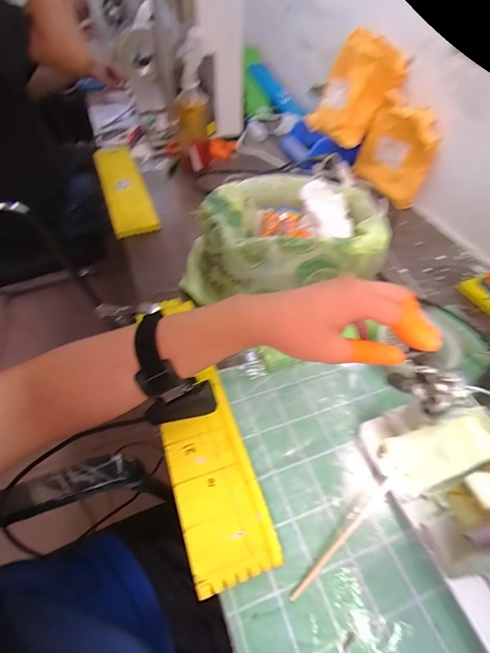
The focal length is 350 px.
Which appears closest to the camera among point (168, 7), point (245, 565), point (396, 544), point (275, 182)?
point (245, 565)

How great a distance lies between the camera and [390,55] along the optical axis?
657mm

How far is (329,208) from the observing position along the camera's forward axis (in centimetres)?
53.9

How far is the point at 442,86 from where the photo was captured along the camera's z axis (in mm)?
612

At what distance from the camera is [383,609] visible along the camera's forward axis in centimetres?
30.3

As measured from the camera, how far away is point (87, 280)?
1540mm

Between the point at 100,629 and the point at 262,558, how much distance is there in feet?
0.559

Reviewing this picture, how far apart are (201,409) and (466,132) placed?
2.121 feet

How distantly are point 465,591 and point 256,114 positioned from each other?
1086 millimetres

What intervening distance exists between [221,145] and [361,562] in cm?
87.5

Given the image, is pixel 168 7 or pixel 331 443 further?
pixel 168 7

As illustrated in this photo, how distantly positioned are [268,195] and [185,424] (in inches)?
14.56

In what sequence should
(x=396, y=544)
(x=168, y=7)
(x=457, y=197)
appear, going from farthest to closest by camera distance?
(x=168, y=7) > (x=457, y=197) > (x=396, y=544)

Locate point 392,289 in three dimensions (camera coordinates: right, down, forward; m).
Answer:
(0.128, -0.032, 0.300)

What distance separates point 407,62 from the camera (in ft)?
2.147

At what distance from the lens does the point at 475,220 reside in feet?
2.030

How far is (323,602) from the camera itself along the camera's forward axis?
12.00 inches

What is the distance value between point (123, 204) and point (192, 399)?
1.678 ft

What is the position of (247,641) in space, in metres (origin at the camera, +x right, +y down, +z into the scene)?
(0.002, 0.263, 0.288)

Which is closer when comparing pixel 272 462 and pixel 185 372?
pixel 185 372

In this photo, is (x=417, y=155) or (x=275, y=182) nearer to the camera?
(x=275, y=182)

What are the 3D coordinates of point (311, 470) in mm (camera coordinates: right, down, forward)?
(73, 157, 376)

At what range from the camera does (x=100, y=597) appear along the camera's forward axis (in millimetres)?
339
